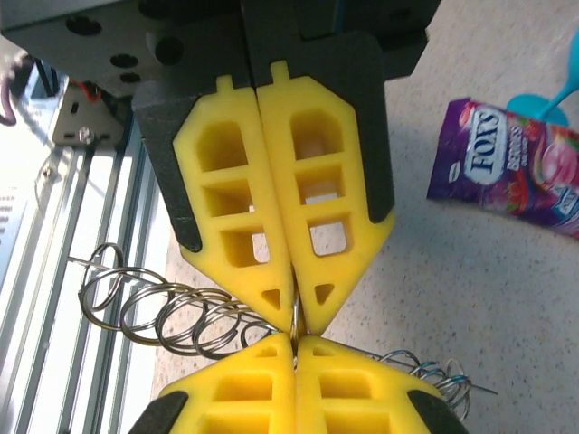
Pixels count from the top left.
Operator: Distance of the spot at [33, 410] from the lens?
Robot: Roughly 265 mm.
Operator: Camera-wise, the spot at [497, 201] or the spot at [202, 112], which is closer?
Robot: The spot at [202, 112] is closer.
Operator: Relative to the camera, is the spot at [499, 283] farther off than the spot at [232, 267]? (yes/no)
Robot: Yes.
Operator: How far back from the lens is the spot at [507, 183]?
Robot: Depth: 340 mm.
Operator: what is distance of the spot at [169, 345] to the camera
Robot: The depth is 282 mm.
